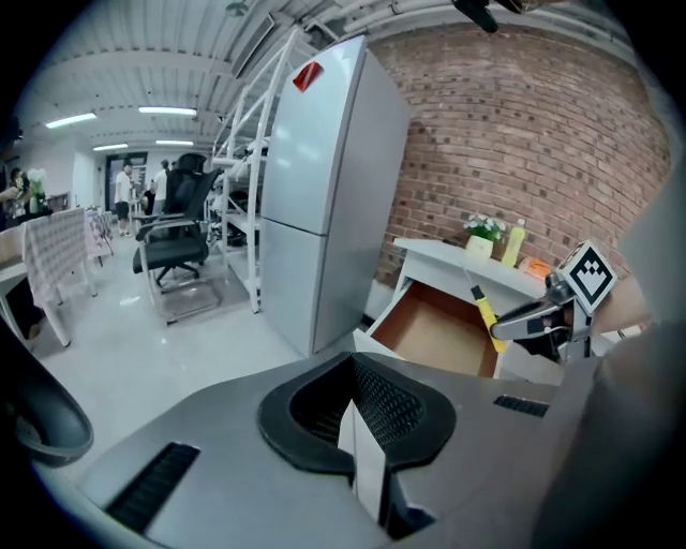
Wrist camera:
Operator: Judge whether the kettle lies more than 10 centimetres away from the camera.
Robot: I don't see the kettle anywhere in the frame.
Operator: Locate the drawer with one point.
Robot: (435, 330)
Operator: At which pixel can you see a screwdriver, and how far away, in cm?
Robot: (481, 307), 20.7 centimetres
